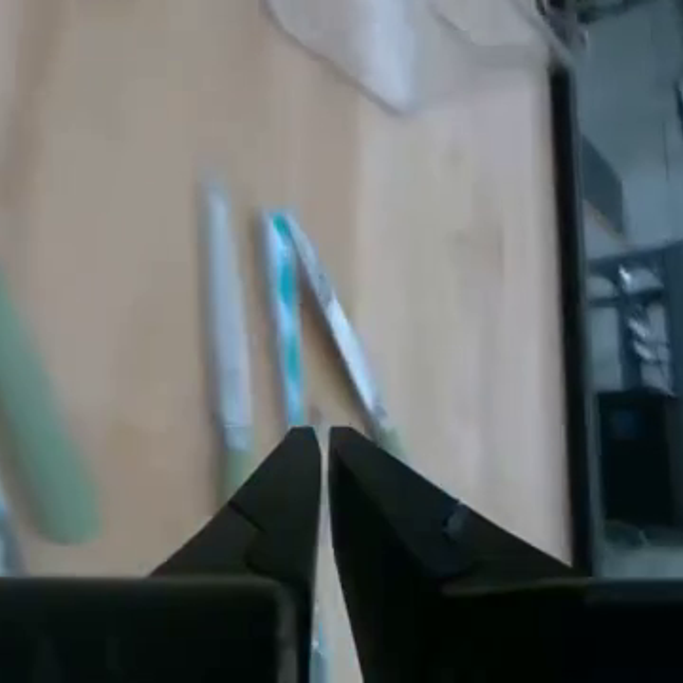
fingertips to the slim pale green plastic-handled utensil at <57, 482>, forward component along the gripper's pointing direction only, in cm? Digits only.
8.3

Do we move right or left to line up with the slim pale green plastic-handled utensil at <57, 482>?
left

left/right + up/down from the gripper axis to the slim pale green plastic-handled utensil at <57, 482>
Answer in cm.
8.0 left, 6.2 down

